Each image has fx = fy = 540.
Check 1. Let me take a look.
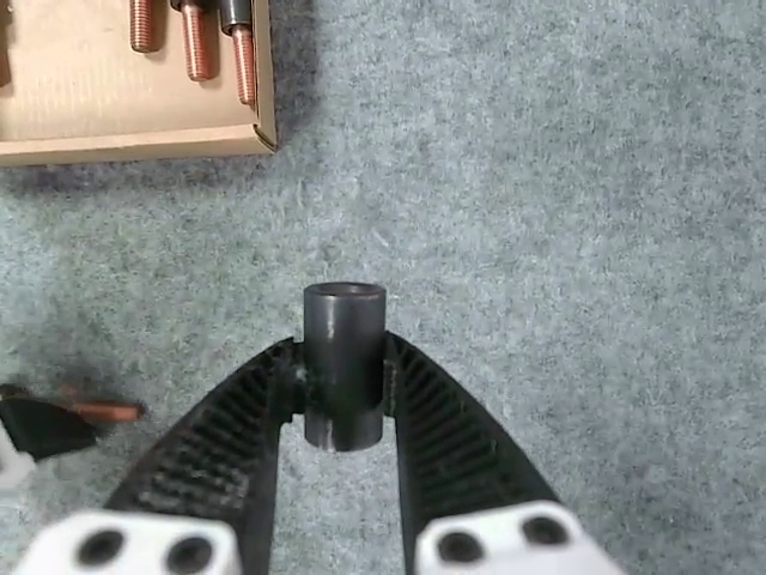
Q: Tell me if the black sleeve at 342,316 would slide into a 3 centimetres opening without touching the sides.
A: Yes.
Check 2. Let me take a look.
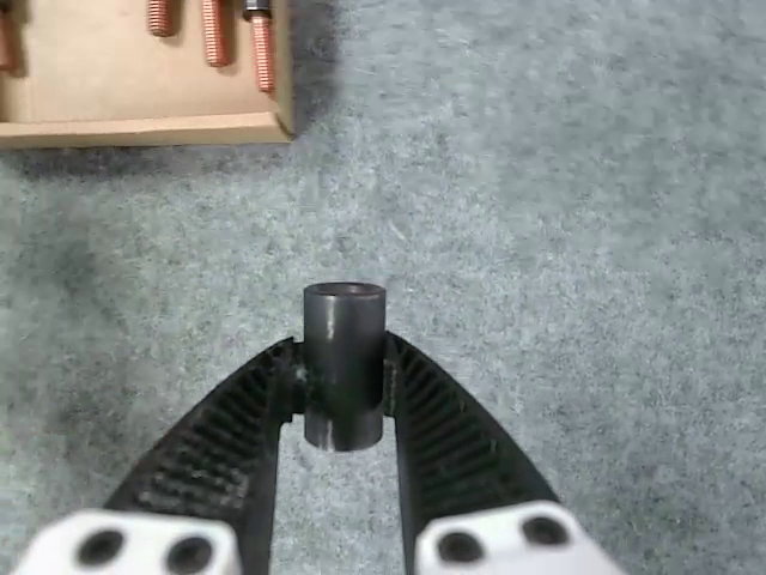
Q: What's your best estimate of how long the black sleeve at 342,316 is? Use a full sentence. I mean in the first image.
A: The object referred to as the black sleeve at 342,316 is roughly 3.9 centimetres long.
